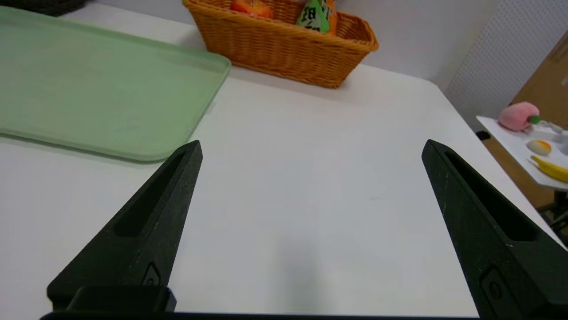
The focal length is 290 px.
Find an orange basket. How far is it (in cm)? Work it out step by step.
Pixel: (284, 44)
Edge pixels: (192, 15), (364, 56)
Apparent span = sqrt((364 - 192)^2 + (56 - 15)^2) = 177 px
True span: about 25.3 cm
Distance from the camera = focal length * true span / apparent span = 290 * 25.3 / 177 = 41.5 cm
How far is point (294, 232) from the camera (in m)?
0.23
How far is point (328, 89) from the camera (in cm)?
47.9
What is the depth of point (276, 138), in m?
0.34
